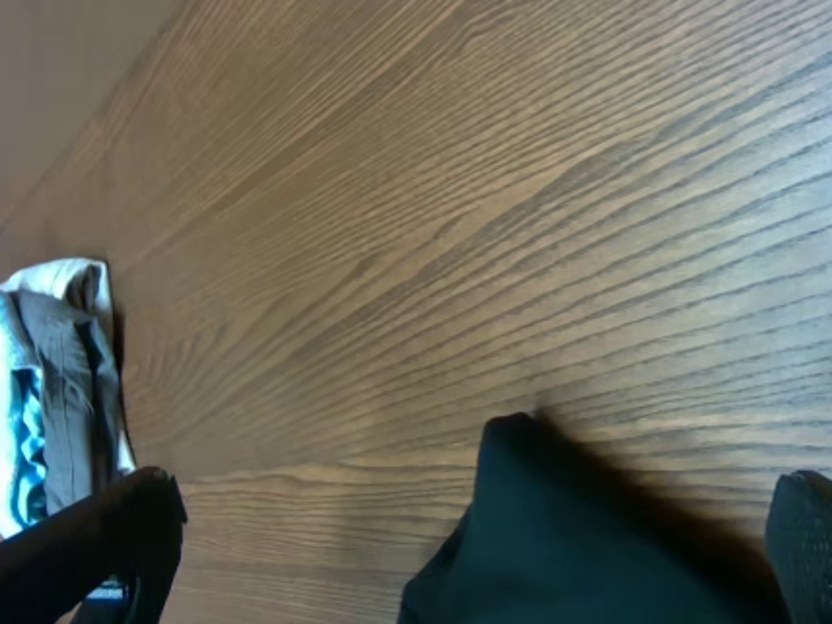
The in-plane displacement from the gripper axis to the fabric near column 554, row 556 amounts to 3 cm to the right and 16 cm down.
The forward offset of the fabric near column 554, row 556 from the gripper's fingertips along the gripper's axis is 13 cm.
